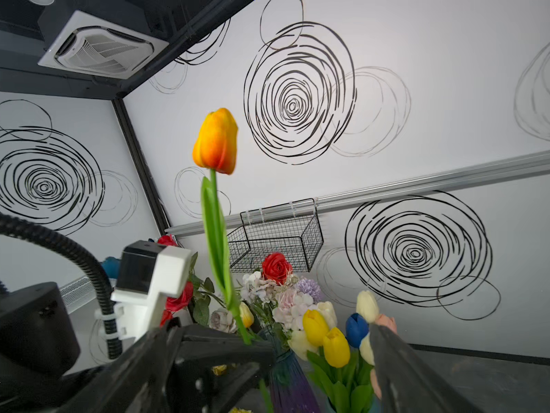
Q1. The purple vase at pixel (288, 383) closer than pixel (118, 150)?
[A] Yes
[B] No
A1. [A] Yes

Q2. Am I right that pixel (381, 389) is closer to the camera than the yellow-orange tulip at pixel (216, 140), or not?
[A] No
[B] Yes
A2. [B] Yes

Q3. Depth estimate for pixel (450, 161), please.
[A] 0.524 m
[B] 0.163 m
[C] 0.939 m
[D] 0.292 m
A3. [A] 0.524 m

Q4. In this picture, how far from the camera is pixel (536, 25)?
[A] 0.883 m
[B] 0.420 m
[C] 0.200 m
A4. [B] 0.420 m

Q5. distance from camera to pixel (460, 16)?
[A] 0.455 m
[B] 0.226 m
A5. [A] 0.455 m

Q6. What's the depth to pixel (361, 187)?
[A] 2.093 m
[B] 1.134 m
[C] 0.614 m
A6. [C] 0.614 m

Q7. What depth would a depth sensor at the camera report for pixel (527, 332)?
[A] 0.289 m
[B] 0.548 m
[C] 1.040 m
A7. [B] 0.548 m

